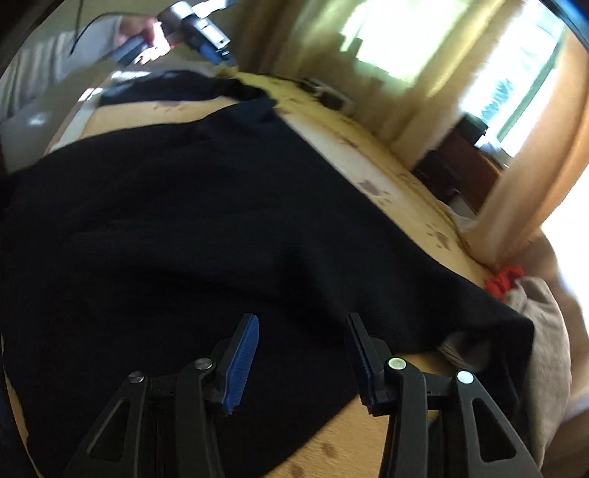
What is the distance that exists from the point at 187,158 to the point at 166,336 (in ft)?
0.537

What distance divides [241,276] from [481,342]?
8.48 inches

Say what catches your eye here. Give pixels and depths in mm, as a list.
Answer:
- black garment [221, 225]: 170 mm

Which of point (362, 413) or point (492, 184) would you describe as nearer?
point (362, 413)

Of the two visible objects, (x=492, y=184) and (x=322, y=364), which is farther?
(x=492, y=184)

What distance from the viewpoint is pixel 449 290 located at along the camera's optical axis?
0.184 metres

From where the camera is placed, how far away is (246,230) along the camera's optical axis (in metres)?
0.176

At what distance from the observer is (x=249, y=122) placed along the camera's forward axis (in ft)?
0.971

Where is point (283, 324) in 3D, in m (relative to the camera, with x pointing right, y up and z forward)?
(-0.007, -0.052, 0.139)

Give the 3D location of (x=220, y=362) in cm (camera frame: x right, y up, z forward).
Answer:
(-2.6, -4.3, 7.3)

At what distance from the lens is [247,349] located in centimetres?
8.8

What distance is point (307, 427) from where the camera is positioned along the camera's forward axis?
10.0 centimetres

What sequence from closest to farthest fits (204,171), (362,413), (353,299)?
1. (362,413)
2. (353,299)
3. (204,171)

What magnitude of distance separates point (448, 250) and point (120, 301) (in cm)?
40.8

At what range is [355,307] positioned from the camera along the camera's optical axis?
16.6 centimetres

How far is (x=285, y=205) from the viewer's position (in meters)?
0.215

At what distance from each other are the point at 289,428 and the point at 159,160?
22.8 cm

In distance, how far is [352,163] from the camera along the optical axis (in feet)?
1.229
